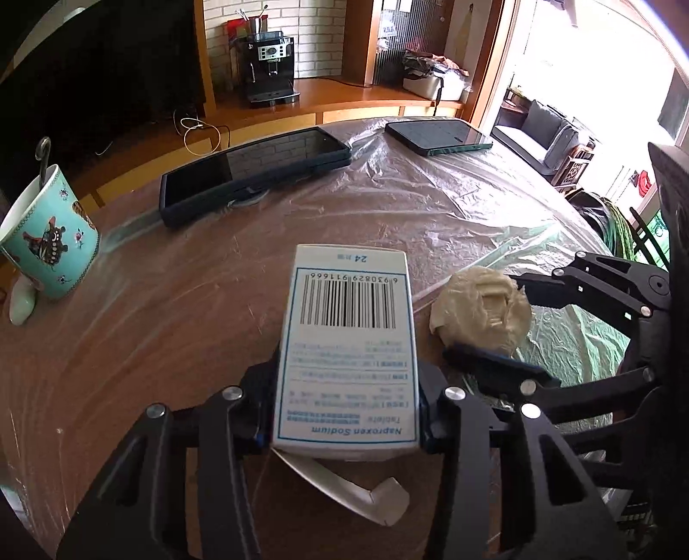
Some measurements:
Which one is more in the foreground, pixel 414,364 or pixel 264,313? Answer in a sentence.
Answer: Between pixel 414,364 and pixel 264,313, the one that comes first in depth is pixel 414,364.
Which one is more in the foreground, pixel 541,151 or pixel 546,358? Answer in a sentence.
Answer: Between pixel 541,151 and pixel 546,358, the one that comes first in depth is pixel 546,358.
Which one is more in the foreground, pixel 277,113 or pixel 476,363? Answer in a sentence.
Answer: Between pixel 277,113 and pixel 476,363, the one that comes first in depth is pixel 476,363.
Depth of pixel 163,386 from the viewer? No need to be exact. Answer in a sentence.
Answer: The estimated depth of pixel 163,386 from the camera is 11 cm.
I want to know how far pixel 264,313 is from pixel 476,363. No need to be exact. Answer in a sentence.
Answer: The real-world distance between pixel 264,313 and pixel 476,363 is approximately 11 cm.
what's the real distance pixel 163,386 to pixel 546,358
No need to be exact. Answer in a sentence.
Answer: Pixel 546,358 lies at a distance from pixel 163,386 of about 23 cm.
